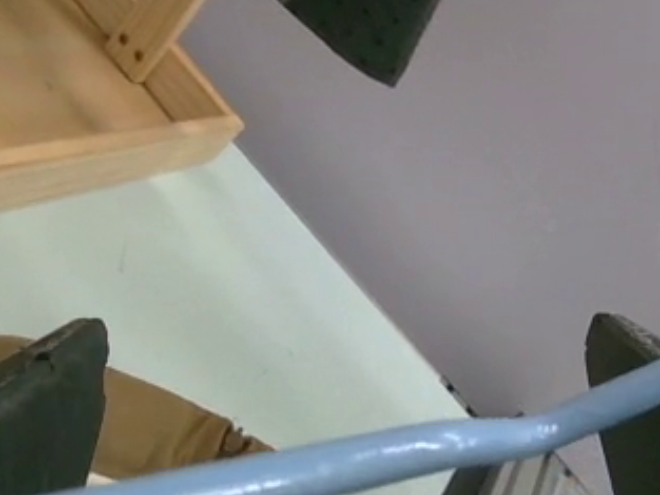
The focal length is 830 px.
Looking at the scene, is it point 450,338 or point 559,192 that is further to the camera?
point 450,338

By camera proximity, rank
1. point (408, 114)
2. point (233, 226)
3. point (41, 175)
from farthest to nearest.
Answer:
point (408, 114) > point (233, 226) > point (41, 175)

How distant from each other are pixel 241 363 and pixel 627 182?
0.405m

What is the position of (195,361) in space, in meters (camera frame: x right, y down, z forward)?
(-0.095, 0.081, 0.589)

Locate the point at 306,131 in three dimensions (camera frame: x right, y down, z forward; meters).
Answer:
(-0.024, -0.123, 0.877)

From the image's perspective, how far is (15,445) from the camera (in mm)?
112

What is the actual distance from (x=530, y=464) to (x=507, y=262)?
0.205 meters

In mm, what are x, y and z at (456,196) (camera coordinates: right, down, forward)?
(130, -52, 836)

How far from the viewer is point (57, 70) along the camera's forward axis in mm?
695

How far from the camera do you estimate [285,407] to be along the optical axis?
2.050 feet

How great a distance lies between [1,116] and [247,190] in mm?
251

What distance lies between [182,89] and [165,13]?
2.71 inches

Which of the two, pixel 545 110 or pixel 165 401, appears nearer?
pixel 165 401

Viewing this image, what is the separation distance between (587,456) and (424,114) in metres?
0.397

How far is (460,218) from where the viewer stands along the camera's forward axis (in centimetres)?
84.1

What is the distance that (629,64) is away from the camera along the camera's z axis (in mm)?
740

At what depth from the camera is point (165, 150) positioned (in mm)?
667

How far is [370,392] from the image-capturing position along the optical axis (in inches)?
28.35

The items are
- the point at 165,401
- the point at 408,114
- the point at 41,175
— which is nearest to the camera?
the point at 165,401

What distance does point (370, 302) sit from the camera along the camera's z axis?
82.0 cm

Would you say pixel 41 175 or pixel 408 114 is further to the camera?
pixel 408 114

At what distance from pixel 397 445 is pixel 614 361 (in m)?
0.066

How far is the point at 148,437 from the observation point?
0.370 meters
